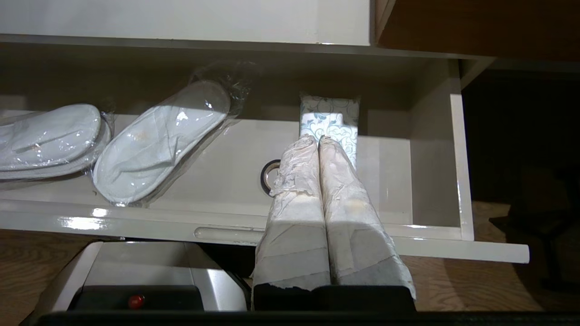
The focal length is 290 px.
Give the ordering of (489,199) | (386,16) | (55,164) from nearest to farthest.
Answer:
1. (386,16)
2. (55,164)
3. (489,199)

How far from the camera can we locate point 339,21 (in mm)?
353

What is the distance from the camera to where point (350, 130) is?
0.499m

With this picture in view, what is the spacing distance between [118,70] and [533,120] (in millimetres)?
1202

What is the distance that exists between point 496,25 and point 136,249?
0.708 meters

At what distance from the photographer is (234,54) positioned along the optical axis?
0.491 meters

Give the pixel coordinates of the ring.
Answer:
(268, 175)

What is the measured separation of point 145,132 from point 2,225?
0.720ft

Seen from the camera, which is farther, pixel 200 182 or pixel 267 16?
pixel 200 182

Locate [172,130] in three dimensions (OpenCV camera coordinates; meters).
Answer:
(-0.206, -0.058, 0.500)

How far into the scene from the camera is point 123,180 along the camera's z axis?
48.1 centimetres

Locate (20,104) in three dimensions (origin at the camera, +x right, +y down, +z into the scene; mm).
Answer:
(-524, -115, 555)

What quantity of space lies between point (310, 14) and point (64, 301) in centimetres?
72.1

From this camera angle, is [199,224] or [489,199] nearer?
[199,224]

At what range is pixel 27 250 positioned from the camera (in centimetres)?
86.8

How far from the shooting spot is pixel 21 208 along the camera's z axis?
349mm

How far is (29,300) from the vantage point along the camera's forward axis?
2.745ft

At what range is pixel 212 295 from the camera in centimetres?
59.7
